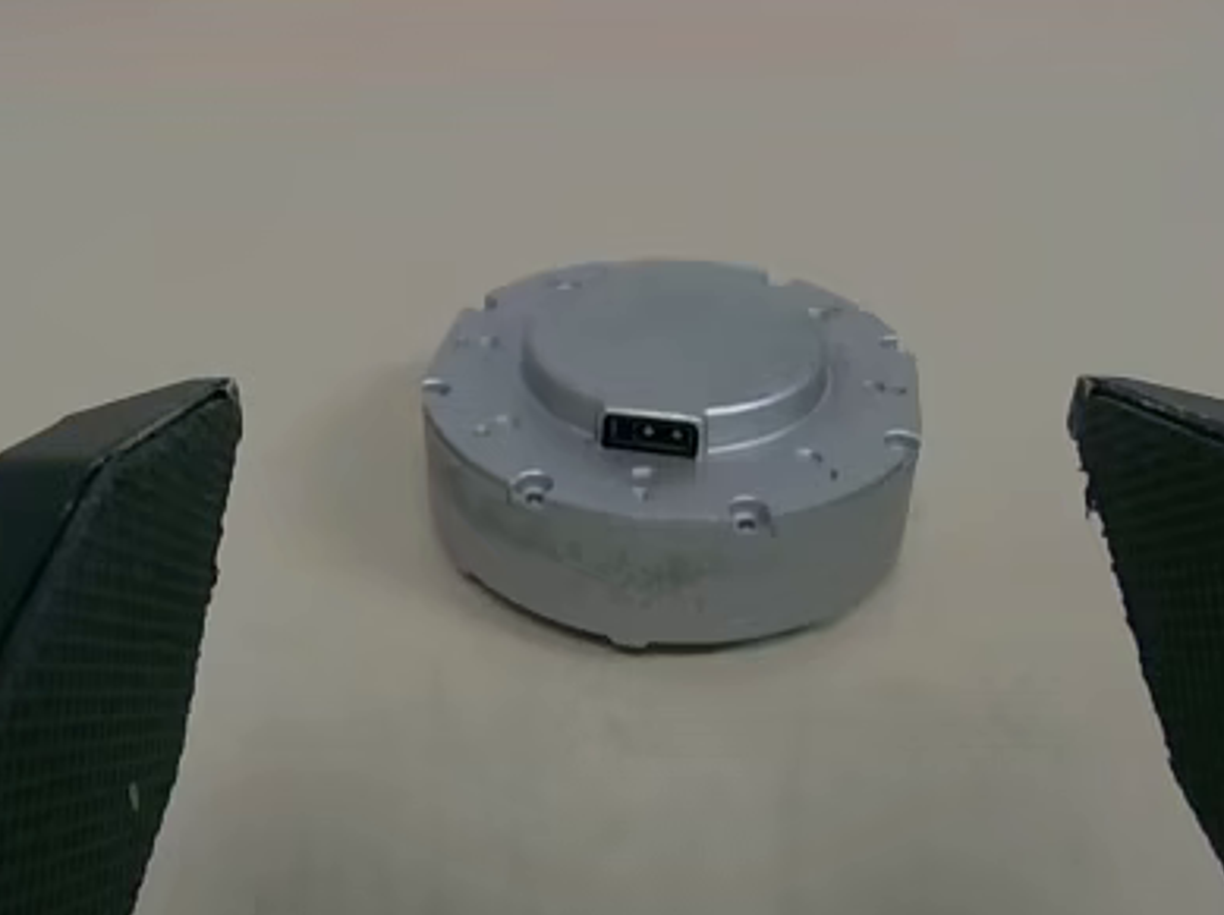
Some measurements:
Determine whether the squat grey round motor housing is wider than 3 cm. Reply YES or NO. YES.
Where along the depth axis is the squat grey round motor housing, counting from the camera in cm? A rough figure will do. 20
